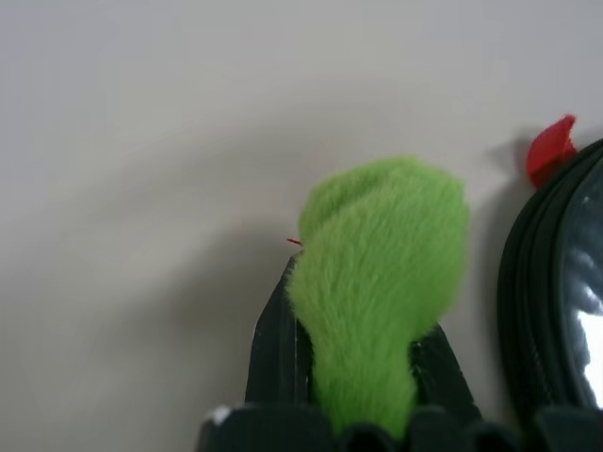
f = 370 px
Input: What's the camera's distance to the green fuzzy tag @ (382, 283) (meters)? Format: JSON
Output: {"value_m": 0.061}
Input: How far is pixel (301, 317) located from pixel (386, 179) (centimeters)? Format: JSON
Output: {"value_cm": 3.2}
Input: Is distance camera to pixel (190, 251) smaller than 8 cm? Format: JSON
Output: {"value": false}
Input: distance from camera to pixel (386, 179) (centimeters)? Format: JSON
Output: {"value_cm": 7.5}
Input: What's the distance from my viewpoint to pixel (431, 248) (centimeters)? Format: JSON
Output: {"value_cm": 6.4}
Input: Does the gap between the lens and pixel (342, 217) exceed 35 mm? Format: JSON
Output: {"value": true}
